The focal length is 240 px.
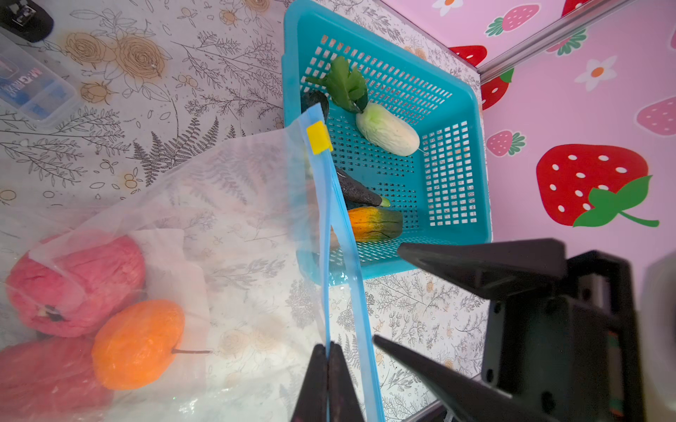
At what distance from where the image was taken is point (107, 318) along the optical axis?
0.18 metres

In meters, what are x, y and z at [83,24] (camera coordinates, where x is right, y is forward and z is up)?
(-0.230, 0.224, 0.175)

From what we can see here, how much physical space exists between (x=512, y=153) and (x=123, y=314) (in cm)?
83.8

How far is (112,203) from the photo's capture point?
224mm

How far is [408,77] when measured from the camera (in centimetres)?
34.2

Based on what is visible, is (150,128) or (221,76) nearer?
(150,128)

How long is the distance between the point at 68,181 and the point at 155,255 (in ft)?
0.32

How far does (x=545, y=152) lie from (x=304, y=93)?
626mm

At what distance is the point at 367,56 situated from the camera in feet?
0.97

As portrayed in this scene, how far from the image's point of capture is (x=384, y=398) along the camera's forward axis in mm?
382

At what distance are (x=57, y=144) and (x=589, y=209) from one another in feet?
2.85

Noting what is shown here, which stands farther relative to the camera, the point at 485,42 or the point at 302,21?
the point at 485,42

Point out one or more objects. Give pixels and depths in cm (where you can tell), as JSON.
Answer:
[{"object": "bag", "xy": [238, 190]}, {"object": "zipper", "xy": [340, 237]}, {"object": "green-orange cucumber", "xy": [373, 222], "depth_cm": 33.5}]

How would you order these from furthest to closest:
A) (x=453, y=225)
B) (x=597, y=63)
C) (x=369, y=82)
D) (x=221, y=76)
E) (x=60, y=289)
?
(x=597, y=63) → (x=453, y=225) → (x=369, y=82) → (x=221, y=76) → (x=60, y=289)

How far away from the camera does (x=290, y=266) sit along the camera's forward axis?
299mm

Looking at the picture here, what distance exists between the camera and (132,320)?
0.605 feet

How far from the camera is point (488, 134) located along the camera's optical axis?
69.2cm

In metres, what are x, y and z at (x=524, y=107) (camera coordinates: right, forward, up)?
(0.518, 0.622, 0.282)
